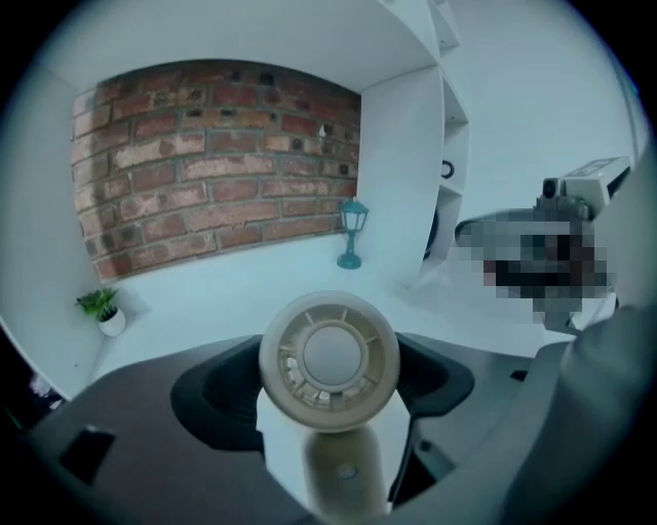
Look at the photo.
z offset point (207, 248) from point (319, 388) (cm)	28.2
brick wall position in the image	(217, 155)
camera range to point (301, 131) (cm)	37.1
